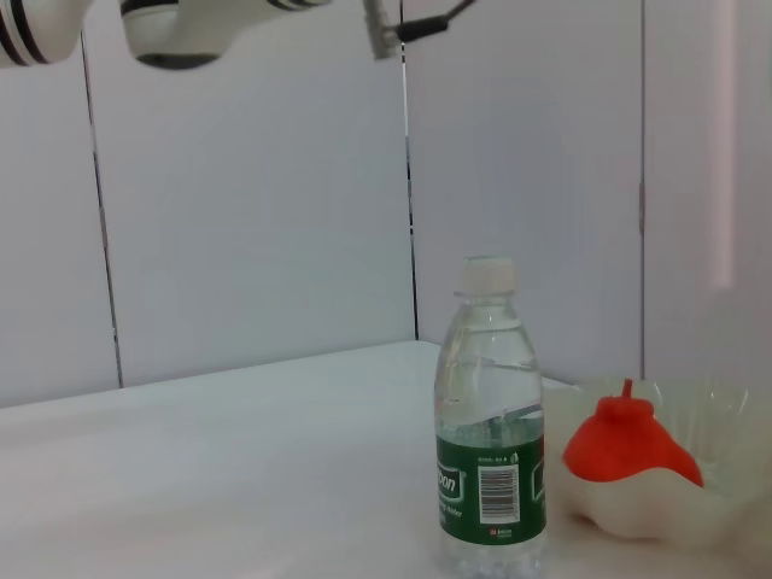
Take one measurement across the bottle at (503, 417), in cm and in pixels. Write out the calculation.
Actual size ~ 5.8 cm
Edges: (434, 420), (543, 416)
Size in pixels = sqrt((543 - 434)**2 + (420 - 416)**2) = 109 px
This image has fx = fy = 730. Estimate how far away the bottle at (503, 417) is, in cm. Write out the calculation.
Distance from the camera = focal length * actual size / size in pixels = 730 * 5.8 / 109 = 38.8 cm
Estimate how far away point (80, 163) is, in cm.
82.4
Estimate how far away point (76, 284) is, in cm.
83.9
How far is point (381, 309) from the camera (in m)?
1.009
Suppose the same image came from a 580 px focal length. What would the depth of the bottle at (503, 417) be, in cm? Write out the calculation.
Distance from the camera = focal length * actual size / size in pixels = 580 * 5.8 / 109 = 30.9 cm
